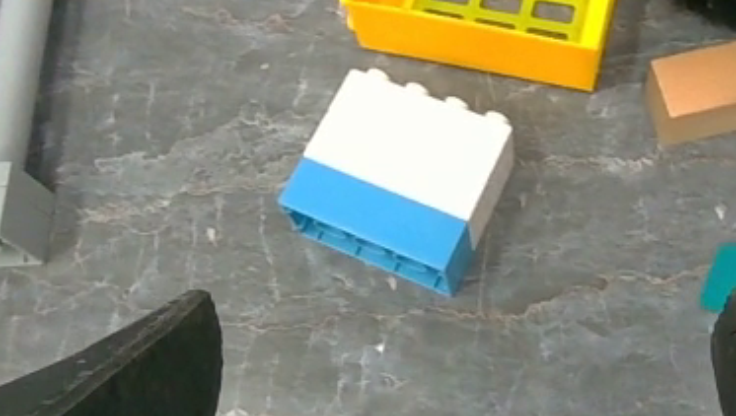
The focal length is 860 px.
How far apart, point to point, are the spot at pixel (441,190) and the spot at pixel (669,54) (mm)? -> It comes to 117 millimeters.
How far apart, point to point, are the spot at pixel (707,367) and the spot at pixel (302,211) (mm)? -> It comes to 148 millimeters.
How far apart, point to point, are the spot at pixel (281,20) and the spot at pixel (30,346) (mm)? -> It comes to 160 millimeters.
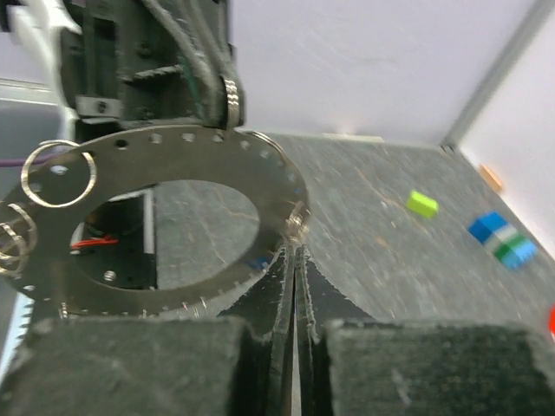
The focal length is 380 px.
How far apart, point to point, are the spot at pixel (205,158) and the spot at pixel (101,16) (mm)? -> It comes to 99 millimeters.
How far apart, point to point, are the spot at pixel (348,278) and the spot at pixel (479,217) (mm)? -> It comes to 366 millimeters.
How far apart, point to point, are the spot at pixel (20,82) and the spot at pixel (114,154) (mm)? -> It comes to 629 millimeters.
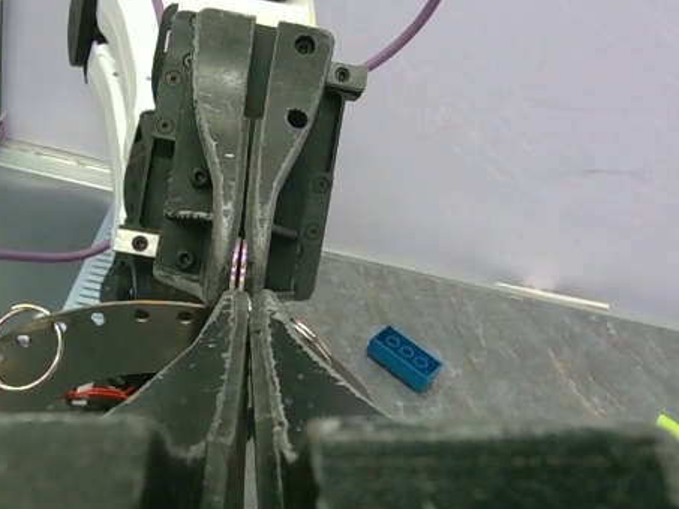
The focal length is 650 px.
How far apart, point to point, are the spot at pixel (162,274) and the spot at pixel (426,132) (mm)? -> It comes to 575 millimeters.
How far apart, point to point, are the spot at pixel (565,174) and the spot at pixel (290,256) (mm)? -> It comes to 629 millimeters.
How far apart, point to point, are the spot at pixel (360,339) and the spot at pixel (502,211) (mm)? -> It comes to 284 millimeters.
